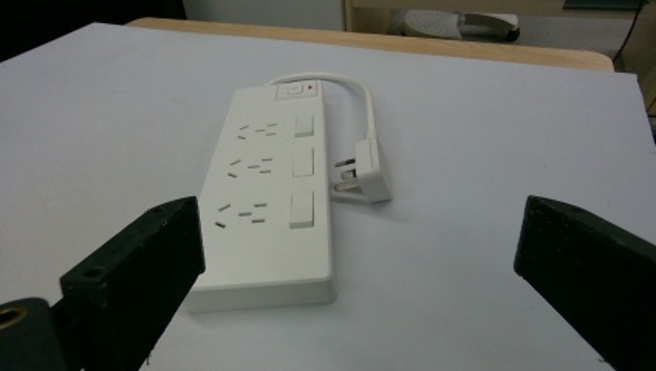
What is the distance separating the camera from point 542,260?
0.085 metres

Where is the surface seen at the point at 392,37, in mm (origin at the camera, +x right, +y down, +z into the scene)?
(93, -211, 481)

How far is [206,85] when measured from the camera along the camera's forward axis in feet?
1.271

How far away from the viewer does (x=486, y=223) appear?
0.699 feet

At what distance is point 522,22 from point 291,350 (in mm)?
2247

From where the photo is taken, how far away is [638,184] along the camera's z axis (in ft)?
0.732

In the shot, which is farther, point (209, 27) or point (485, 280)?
point (209, 27)

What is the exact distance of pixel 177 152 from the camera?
11.86 inches

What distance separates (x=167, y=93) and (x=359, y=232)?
0.297 m

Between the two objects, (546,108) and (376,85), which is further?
(376,85)

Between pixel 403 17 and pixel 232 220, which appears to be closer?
pixel 232 220

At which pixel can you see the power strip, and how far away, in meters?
(266, 204), 0.210 meters

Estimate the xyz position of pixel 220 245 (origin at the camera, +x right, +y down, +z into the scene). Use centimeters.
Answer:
(-6.1, 3.4, 19.2)

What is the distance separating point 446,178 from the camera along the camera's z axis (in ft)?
0.802

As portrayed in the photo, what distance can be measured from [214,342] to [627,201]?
264 mm

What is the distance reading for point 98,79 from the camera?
43.3 cm

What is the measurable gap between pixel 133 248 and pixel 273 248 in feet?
0.402

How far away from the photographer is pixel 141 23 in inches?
25.22
